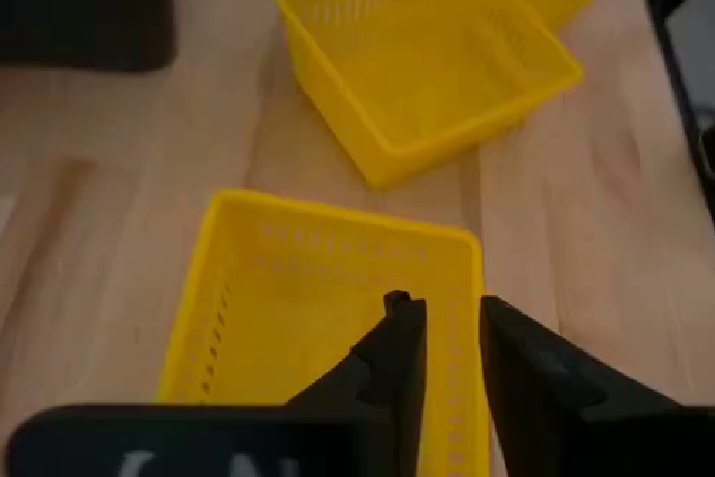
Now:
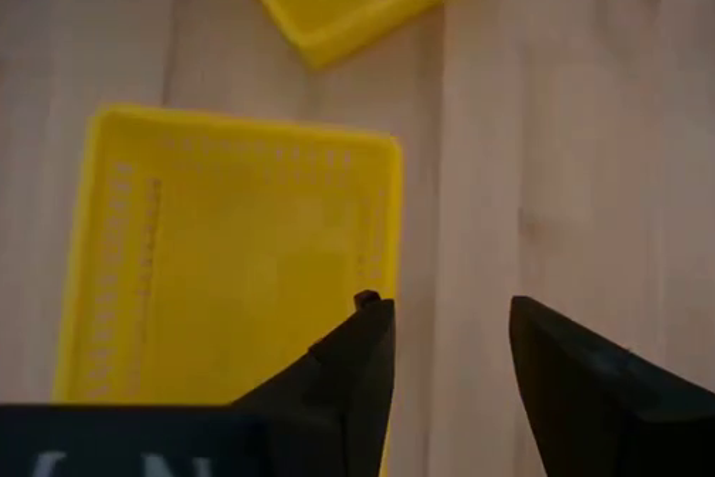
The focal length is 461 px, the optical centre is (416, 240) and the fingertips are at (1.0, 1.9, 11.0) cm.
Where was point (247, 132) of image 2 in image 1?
[346, 222]
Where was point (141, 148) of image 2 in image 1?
[240, 233]
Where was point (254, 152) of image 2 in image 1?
[341, 244]
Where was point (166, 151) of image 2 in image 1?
[260, 239]
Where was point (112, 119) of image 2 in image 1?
[229, 201]
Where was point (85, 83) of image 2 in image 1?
[173, 188]
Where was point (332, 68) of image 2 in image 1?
[387, 192]
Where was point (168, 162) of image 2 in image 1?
[264, 250]
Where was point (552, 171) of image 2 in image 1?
[581, 285]
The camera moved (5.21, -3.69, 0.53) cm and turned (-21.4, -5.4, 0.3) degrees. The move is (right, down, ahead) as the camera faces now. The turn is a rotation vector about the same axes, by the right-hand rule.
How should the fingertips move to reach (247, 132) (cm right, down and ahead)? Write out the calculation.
Match in image 1: (346, 222)
Lens distortion: small
Corrected for the turn = (346, 222) rotated by (21.4, 5.4, -0.3) degrees = (386, 40)
Disparity in x = 386 - 247 = 139 px
Pixels from centre = 386 - 416 = -30 px
Depth = (focal length * move right - pixels from centre * move ahead) / disparity = (461 * 5.21 - (-30) * 0.53) / 139 = (2401.81 - (-15.9)) / 139 = 2417.71 / 139 = 17.4 cm
Right of the camera = (x - centre x) * depth / focal length = (247 - 416) * 17.4 / 461 = -6.4 cm
Down from the camera = (y - centre y) * depth / focal length = (132 - 240) * 17.4 / 461 = -4.1 cm
Offset = (right, down, depth) - fingertips = (-6.4, -4.1, 17.4) - (1.0, 1.9, 11.0) = (-7.4, -6.0, 6.4) cm
Would the fingertips close on that exact spot? no
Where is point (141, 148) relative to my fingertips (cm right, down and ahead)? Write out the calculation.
Match in image 1: (240, 233)
Lens distortion: small
Corrected for the turn = (240, 233) rotated by (21.4, 5.4, -0.3) degrees = (277, 55)
Disparity in x = 277 - 141 = 136 px
Pixels from centre = 277 - 416 = -139 px
Depth = (focal length * move right - pixels from centre * move ahead) / disparity = (461 * 5.21 - (-139) * 0.53) / 136 = (2401.81 - (-73.67)) / 136 = 2475.48 / 136 = 18.2 cm
Right of the camera ≈ -11.0 cm
Down from the camera ≈ -3.7 cm
Offset = (right, down, depth) - fingertips = (-11.0, -3.7, 18.2) - (1.0, 1.9, 11.0) = (-12.0, -5.6, 7.2) cm
Would the fingertips close on that exact spot? no
